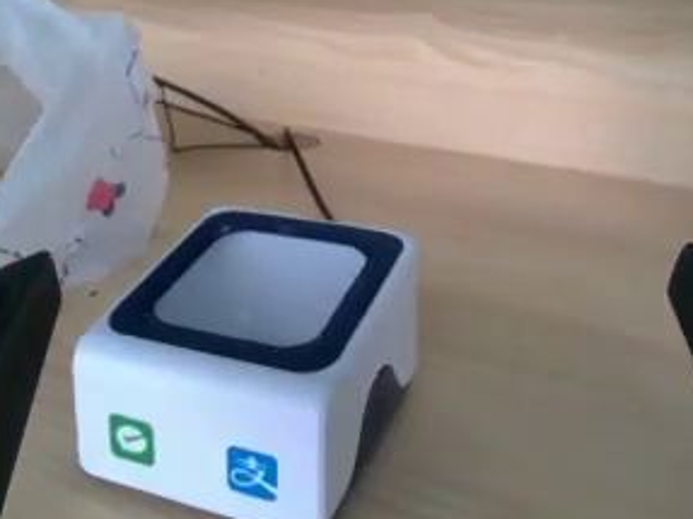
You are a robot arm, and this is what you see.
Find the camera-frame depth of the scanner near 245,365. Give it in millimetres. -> Approximately 257 mm
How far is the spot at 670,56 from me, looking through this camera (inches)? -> Approximately 21.2 in
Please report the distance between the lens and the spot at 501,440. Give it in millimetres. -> Approximately 318 mm
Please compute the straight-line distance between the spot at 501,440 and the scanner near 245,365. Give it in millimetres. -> Approximately 120 mm
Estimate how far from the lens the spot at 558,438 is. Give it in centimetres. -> Approximately 32.0 cm
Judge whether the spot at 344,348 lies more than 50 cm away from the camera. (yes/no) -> No
